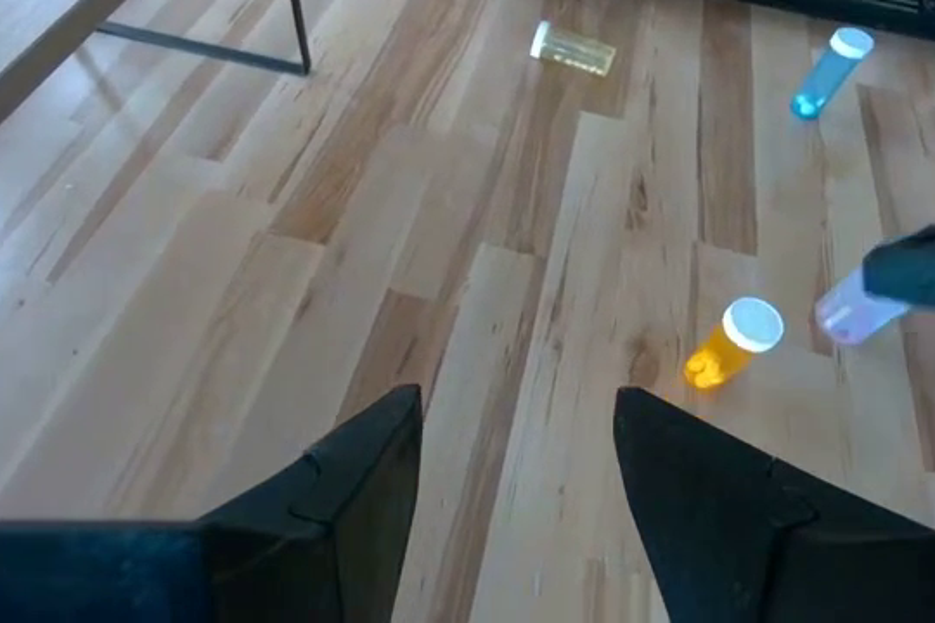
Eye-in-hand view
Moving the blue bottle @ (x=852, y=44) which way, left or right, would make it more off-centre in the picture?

right

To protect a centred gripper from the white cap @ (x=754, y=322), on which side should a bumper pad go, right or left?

right

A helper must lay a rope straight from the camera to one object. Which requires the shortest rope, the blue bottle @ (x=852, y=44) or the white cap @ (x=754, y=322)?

the white cap

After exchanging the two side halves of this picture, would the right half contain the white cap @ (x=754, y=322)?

no

